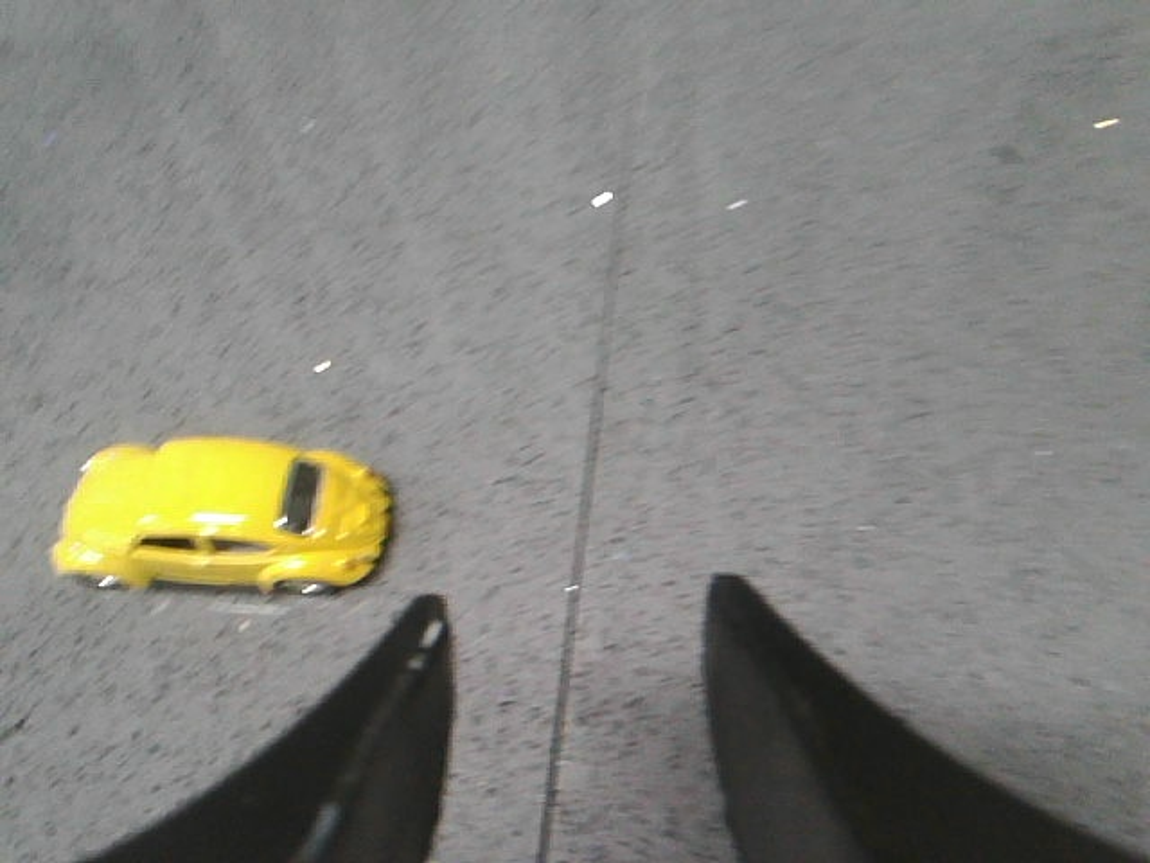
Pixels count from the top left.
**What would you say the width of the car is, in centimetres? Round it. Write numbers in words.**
Five centimetres

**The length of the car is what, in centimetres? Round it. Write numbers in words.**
Ten centimetres

